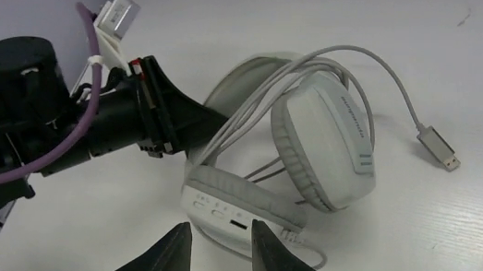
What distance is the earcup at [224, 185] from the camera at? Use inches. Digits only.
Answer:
11.1
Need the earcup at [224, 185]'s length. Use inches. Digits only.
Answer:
4.0
